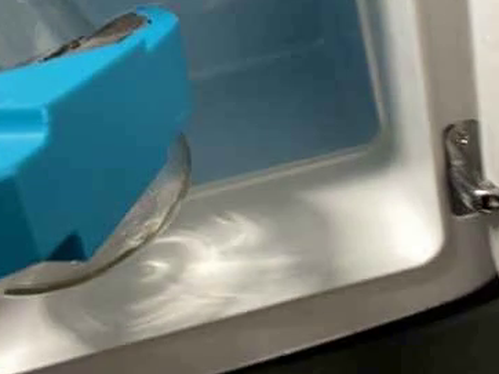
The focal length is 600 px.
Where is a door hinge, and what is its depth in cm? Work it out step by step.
Pixel: (474, 195)
Edges: (468, 121), (483, 212)
Size in pixels = √((483 − 468)² + (212 − 121)²) = 92 px
Physical size ≈ 2.8 cm
Depth = focal length × physical size ÷ size in pixels = 600 × 2.8 ÷ 92 = 18.3 cm
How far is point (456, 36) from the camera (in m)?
0.166
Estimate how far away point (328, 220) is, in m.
0.235
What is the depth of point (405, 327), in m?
0.220
